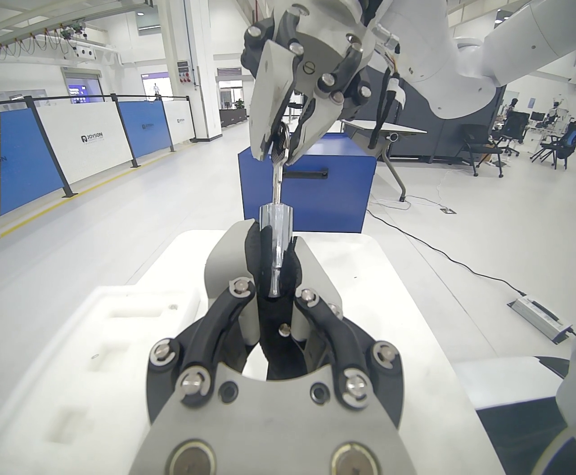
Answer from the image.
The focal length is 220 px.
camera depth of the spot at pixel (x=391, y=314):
399 mm.
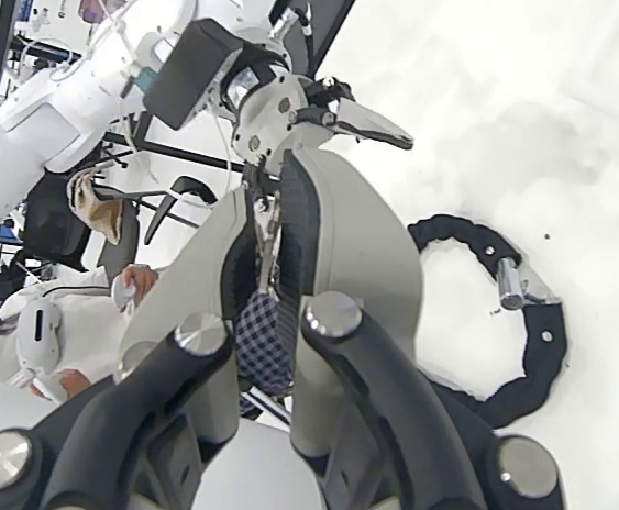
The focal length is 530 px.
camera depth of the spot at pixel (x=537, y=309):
452 mm.
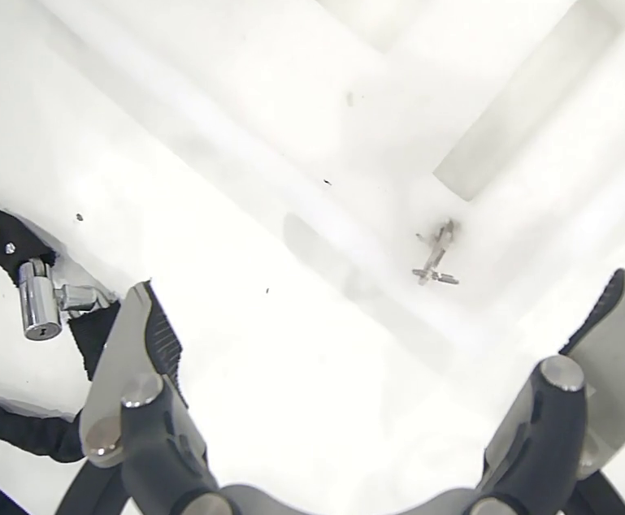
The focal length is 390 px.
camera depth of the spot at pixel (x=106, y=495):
81 mm.
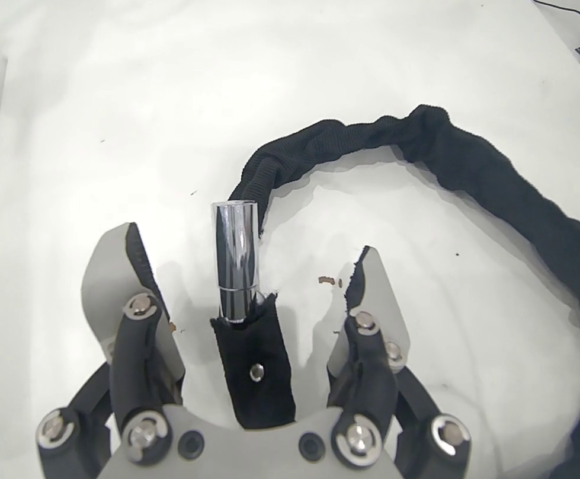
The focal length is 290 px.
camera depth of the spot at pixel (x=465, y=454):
65 mm.
